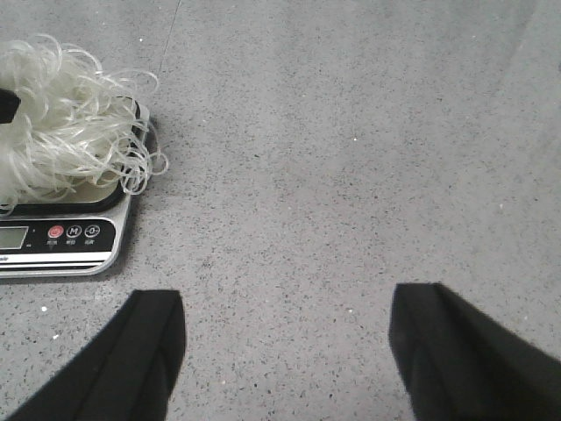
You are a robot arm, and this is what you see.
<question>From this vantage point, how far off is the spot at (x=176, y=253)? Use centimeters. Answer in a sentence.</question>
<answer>The z-distance from the camera to the spot at (x=176, y=253) is 37.0 cm.</answer>
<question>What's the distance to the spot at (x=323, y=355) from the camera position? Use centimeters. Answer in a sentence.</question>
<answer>The camera sees the spot at (x=323, y=355) at a depth of 31.6 cm.</answer>
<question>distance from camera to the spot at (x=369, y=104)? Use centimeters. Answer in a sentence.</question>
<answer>Looking through the camera, the spot at (x=369, y=104) is about 50.3 cm away.</answer>
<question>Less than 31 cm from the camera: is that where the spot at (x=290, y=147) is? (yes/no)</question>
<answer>no</answer>
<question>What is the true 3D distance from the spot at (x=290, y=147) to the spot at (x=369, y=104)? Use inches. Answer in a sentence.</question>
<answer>The spot at (x=290, y=147) and the spot at (x=369, y=104) are 4.7 in apart.</answer>
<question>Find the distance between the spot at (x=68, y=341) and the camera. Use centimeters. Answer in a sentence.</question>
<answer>The spot at (x=68, y=341) appears at a camera distance of 32.1 cm.</answer>
